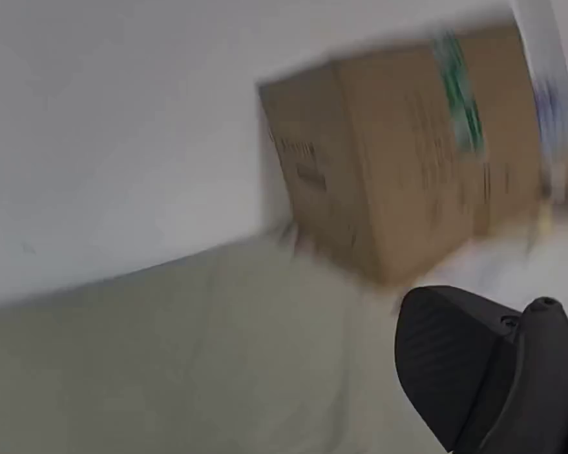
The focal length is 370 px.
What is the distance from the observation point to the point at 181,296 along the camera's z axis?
3.193 ft

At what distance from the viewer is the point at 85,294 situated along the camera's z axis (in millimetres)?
1085

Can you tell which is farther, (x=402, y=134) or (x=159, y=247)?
(x=159, y=247)

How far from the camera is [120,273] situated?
3.916ft

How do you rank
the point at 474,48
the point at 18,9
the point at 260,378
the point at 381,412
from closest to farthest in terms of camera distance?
the point at 381,412
the point at 260,378
the point at 474,48
the point at 18,9

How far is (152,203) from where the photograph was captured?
1160 mm

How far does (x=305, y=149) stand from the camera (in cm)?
94.0

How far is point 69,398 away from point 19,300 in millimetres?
728

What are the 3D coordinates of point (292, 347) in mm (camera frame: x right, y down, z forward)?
(23, 224, 680)

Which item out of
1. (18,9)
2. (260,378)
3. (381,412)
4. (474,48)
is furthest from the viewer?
(18,9)

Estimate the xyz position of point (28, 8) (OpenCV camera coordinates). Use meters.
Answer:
(-0.833, -0.699, 0.846)

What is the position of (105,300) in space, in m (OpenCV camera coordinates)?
(-0.517, 0.247, 1.021)

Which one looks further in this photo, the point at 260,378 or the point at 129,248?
the point at 129,248

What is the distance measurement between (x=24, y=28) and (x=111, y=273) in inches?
35.84

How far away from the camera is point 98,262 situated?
1161mm

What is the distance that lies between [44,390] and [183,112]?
35.50 inches

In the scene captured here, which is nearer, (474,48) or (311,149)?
(474,48)

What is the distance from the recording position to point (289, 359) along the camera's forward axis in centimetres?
64.7

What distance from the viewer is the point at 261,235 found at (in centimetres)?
127.7

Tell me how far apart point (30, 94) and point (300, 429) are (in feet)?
3.900

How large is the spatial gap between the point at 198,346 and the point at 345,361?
30.3 cm

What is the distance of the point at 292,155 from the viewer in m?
1.070

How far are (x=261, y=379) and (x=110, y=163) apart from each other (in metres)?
0.843
